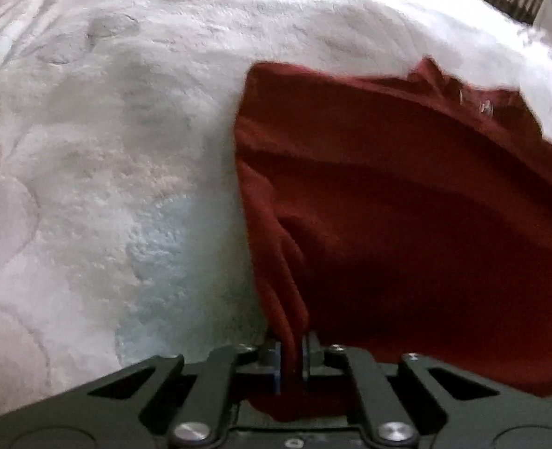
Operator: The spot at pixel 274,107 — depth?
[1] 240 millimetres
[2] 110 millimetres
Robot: [1]
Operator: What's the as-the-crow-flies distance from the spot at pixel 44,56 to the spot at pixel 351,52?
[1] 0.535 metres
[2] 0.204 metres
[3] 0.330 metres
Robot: [3]
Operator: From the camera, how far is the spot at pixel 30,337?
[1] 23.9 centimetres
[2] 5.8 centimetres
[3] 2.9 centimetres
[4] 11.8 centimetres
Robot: [4]
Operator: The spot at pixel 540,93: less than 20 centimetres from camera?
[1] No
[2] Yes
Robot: [1]
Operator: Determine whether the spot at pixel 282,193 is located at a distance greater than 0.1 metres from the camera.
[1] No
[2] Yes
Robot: [2]
